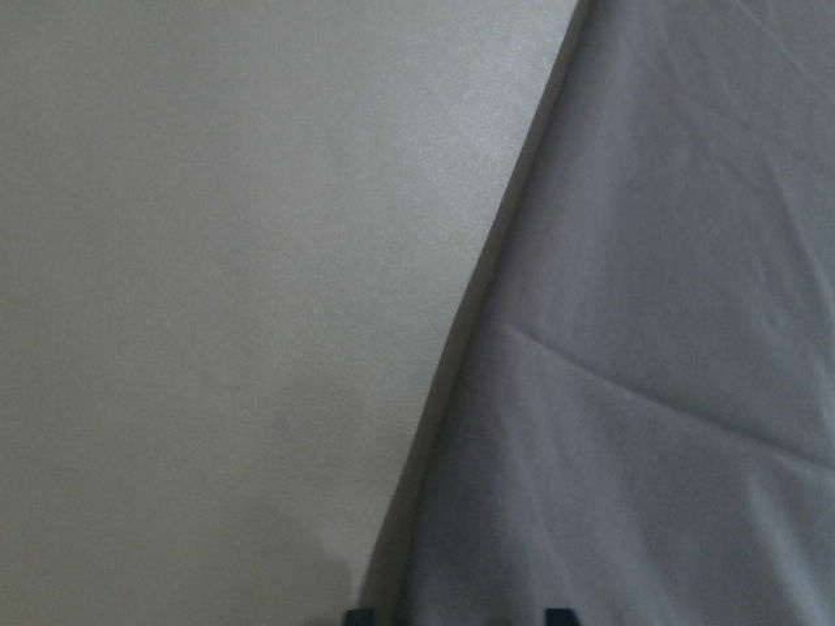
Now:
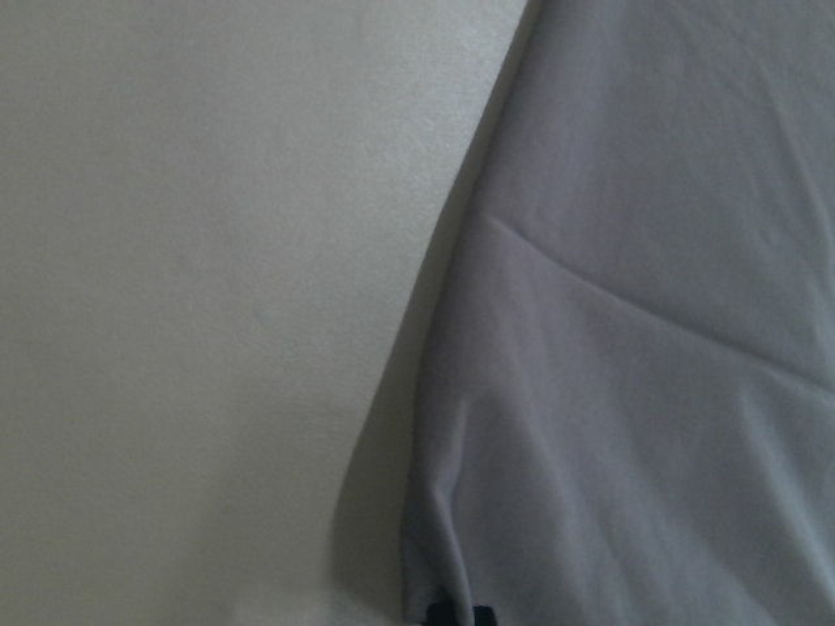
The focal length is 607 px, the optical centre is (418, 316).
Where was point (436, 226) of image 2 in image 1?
[450, 332]
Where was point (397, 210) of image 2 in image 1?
[412, 319]
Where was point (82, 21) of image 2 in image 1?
[110, 154]
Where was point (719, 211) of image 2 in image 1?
[727, 299]
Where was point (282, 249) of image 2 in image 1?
[300, 366]
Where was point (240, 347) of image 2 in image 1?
[258, 467]
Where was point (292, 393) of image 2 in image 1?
[308, 509]
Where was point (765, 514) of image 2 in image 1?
[775, 601]
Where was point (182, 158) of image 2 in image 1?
[204, 282]
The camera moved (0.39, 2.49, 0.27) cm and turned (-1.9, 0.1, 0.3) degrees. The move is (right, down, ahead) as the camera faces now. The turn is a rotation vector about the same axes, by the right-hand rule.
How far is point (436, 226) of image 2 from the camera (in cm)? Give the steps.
Match in image 1: (450, 332)
Lens distortion: small
Without the rotation = (450, 332) rotated by (1.9, -0.1, -0.3) degrees = (449, 312)
Disparity in y = 312 − 226 = 86 px
Pixels from centre = 312 − 316 = -4 px
Depth = (focal length × move down − pixels from centre × move ahead) ÷ disparity = (607 × 2.49 − (-4) × 0.27) ÷ 86 = (1511.43 − (-1.08)) ÷ 86 = 1512.51 ÷ 86 = 17.6 cm
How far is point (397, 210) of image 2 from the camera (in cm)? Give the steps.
Match in image 1: (412, 319)
Lens distortion: small
Without the rotation = (412, 319) rotated by (1.9, -0.1, -0.3) degrees = (411, 299)
Disparity in y = 299 − 210 = 89 px
Pixels from centre = 299 − 316 = -17 px
Depth = (focal length × move down − pixels from centre × move ahead) ÷ disparity = (607 × 2.49 − (-17) × 0.27) ÷ 89 = (1511.43 − (-4.59)) ÷ 89 = 1516.02 ÷ 89 = 17.0 cm
